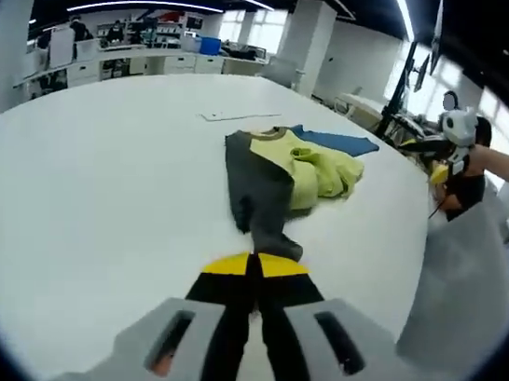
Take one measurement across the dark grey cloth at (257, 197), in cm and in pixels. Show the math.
Physical size ~ 8.4 cm
Endpoints: (230, 201), (290, 193)
Apparent size = sqrt((290 - 230)**2 + (201 - 193)**2) = 61 px
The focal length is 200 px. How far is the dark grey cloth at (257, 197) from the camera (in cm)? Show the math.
Distance = focal length * physical size / apparent size = 200 * 8.4 / 61 = 27.5 cm
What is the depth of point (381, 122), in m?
0.935
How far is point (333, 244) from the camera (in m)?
0.250
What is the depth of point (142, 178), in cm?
26.8
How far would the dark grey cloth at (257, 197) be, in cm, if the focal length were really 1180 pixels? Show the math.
Distance = focal length * physical size / apparent size = 1180 * 8.4 / 61 = 162.5 cm
